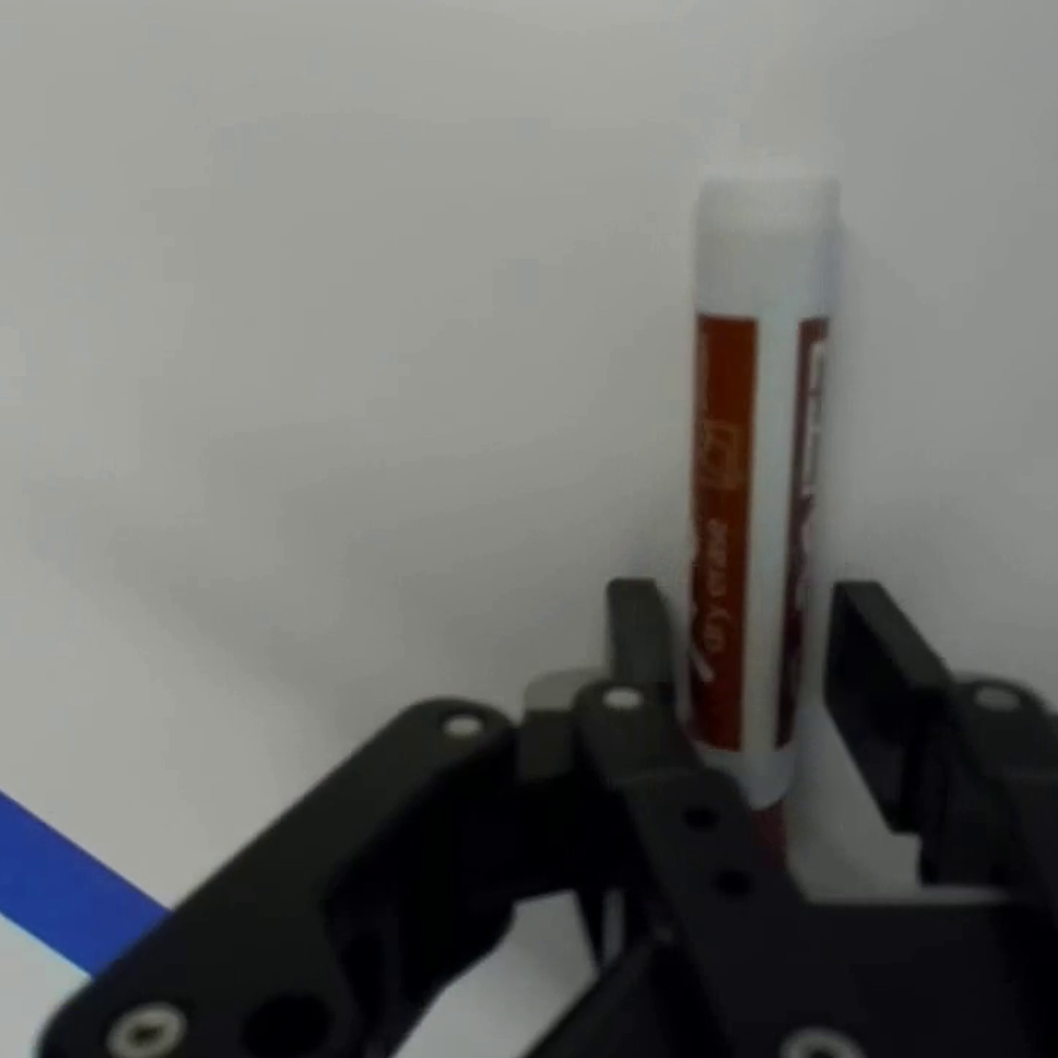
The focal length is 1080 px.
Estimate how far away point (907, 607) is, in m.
0.168
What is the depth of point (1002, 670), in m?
0.170
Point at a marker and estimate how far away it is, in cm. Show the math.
Pixel: (767, 440)
Endpoints: (689, 500), (816, 509)
Size in pixels = sqrt((816 - 689)**2 + (509 - 500)**2) = 127 px
Physical size ~ 1.8 cm
Distance = focal length * physical size / size in pixels = 1080 * 1.8 / 127 = 15.3 cm
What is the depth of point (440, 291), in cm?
16.1
